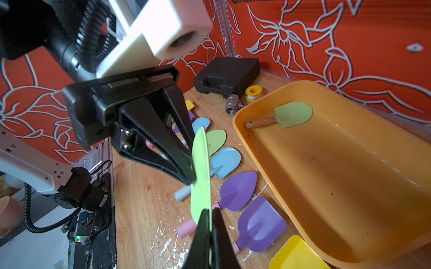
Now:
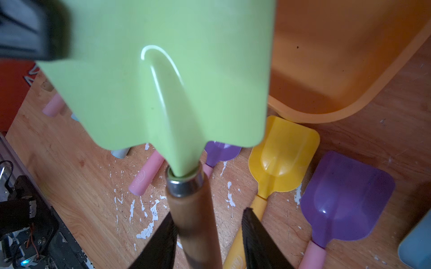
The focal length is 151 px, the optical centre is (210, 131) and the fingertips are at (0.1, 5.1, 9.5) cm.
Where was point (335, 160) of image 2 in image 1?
out of view
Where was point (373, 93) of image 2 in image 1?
[383, 261]
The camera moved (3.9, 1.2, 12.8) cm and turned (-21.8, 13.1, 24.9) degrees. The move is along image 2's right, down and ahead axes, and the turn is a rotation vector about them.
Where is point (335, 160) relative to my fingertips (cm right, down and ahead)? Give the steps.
Match in image 1: out of view, so can't triangulate
Estimated depth ≈ 17.8 cm
Right of the camera ≈ 14.8 cm
Down from the camera ≈ 3.2 cm
Offset = (right, down, depth) − fingertips = (14.8, 3.2, 17.8) − (0.1, 5.1, 9.5) = (14.7, -1.9, 8.3) cm
Between the fingers? no
